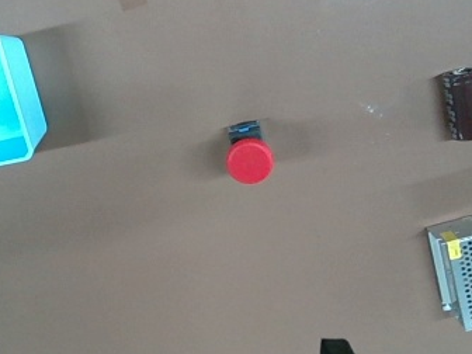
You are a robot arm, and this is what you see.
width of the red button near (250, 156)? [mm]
Width-wise, the red button near (250, 156) comes in at 38 millimetres.
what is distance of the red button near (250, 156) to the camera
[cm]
The depth of the red button near (250, 156) is 45.0 centimetres.
